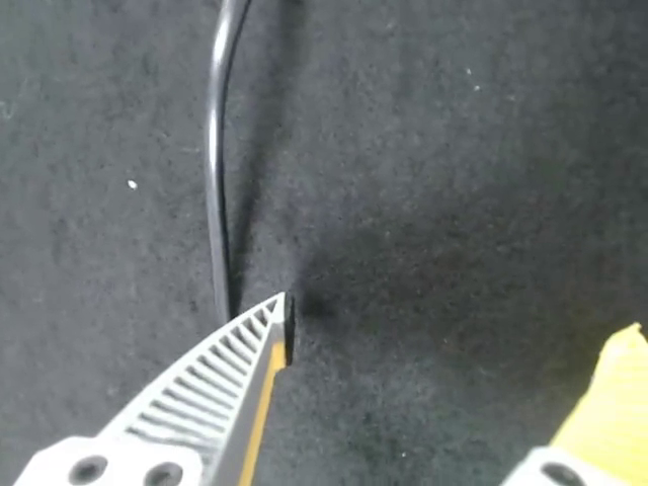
Question: Distance of pixel x=552, y=272 from the lens? I need it in cm.
Answer: 11.0 centimetres

Question: Pixel x=512, y=395 is how far from the camera? I need it in cm.
Answer: 11.7 centimetres

Question: Estimate the camera's range to pixel x=307, y=181. I need it in cm.
Answer: 12.1 centimetres

Question: Calculate the distance from pixel x=512, y=395 to pixel x=410, y=326. I need it in cm.
Answer: 3.0 centimetres

Question: Estimate the camera's range to pixel x=598, y=289. I need it in cm.
Answer: 10.8 centimetres

Question: What's the distance to pixel x=410, y=326 from the camera position? I need it in cm.
Answer: 12.1 centimetres

